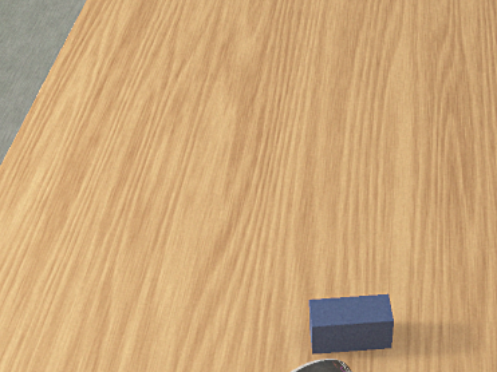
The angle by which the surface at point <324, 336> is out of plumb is 0 deg.
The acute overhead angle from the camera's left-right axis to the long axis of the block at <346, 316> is 2 deg.
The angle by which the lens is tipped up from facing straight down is 49 deg.
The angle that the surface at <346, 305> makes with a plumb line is 90 deg.
